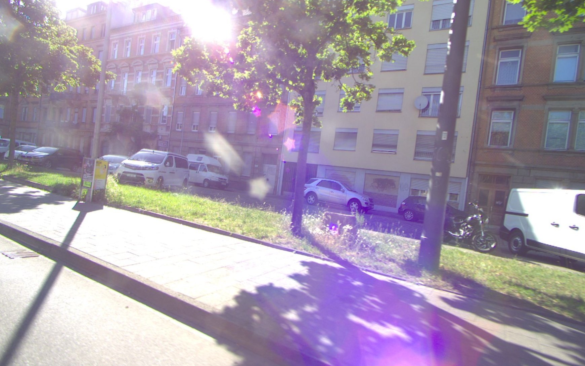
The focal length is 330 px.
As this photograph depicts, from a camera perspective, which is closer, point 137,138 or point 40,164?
point 40,164

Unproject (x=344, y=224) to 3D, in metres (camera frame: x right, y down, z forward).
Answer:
(1.15, 0.89, 7.28)

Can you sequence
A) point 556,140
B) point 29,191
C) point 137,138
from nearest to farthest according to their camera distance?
point 29,191, point 556,140, point 137,138

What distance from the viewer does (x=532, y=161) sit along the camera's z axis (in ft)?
60.8

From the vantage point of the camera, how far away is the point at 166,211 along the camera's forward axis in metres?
8.76

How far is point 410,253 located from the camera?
6962mm

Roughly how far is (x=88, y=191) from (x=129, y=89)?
32861 millimetres

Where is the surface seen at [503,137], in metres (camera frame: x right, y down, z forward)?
(12.68, -2.59, 19.82)

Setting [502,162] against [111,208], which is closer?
[111,208]

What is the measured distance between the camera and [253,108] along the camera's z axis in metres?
9.58

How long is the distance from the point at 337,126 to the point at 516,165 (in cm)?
1163

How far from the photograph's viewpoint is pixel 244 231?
7463 millimetres

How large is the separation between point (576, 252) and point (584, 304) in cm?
407

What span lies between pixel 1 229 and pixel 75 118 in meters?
45.6

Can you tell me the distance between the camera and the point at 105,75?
10.0 m

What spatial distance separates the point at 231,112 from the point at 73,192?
21.1 m

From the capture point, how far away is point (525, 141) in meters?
18.8

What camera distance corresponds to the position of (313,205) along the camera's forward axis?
21137 millimetres

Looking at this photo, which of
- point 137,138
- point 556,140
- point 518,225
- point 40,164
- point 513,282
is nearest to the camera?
point 513,282

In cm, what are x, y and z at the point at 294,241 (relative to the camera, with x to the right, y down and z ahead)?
(5, 117, 680)

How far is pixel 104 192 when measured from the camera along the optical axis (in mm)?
10174

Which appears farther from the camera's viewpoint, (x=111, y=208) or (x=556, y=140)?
(x=556, y=140)

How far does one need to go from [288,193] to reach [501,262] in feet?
67.0
